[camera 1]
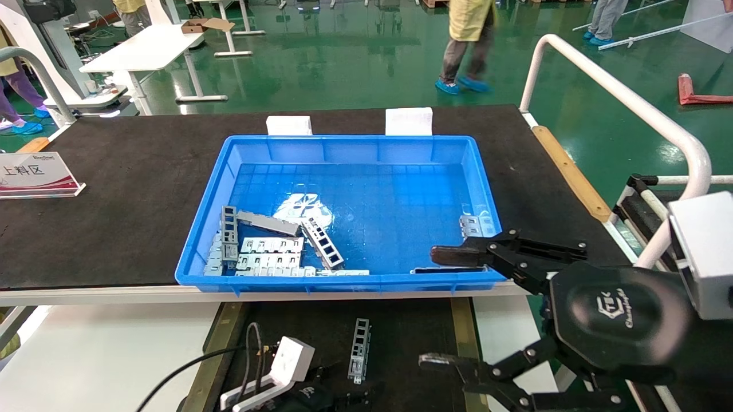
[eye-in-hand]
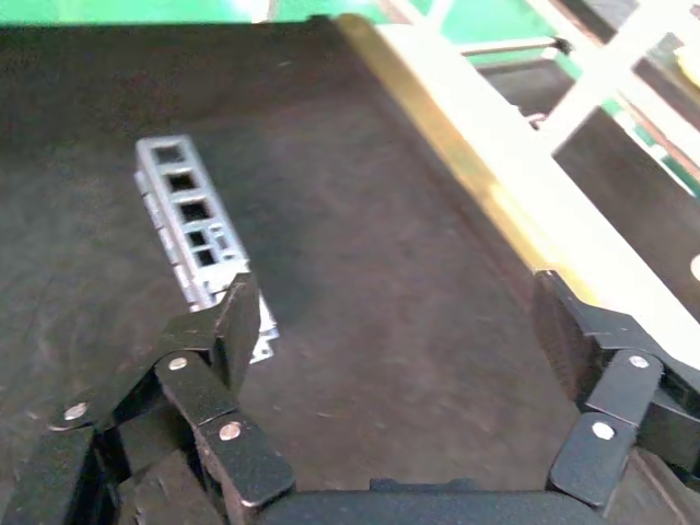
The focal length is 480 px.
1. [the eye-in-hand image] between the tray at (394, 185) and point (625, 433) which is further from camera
The tray at (394, 185).
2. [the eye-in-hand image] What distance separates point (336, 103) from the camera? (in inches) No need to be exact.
14 inches.
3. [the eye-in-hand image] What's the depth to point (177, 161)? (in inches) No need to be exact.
10 inches.
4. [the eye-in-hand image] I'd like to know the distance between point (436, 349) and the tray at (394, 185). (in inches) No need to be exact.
5 inches.
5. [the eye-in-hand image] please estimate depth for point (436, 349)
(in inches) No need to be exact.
11 inches.
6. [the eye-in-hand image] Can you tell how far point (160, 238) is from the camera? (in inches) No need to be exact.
10 inches.
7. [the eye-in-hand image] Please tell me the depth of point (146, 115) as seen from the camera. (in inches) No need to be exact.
11 inches.
